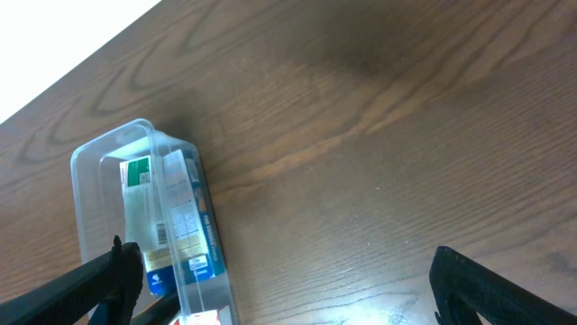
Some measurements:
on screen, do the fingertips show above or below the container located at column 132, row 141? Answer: below
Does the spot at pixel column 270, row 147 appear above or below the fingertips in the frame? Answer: above
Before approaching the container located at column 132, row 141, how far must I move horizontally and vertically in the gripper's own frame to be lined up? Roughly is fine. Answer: left 198 millimeters / down 61 millimeters
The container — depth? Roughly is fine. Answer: 374 millimeters
